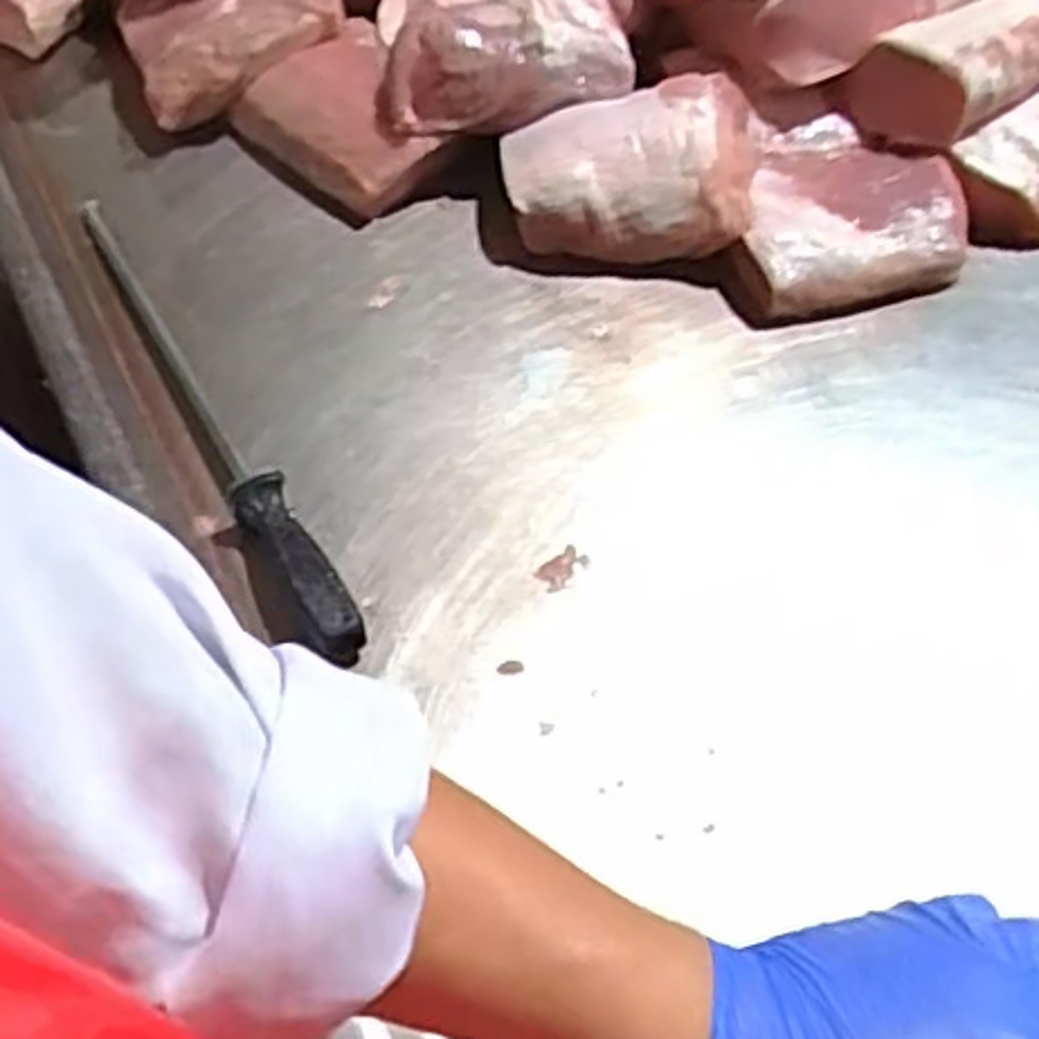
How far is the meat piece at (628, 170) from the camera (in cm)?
86.5
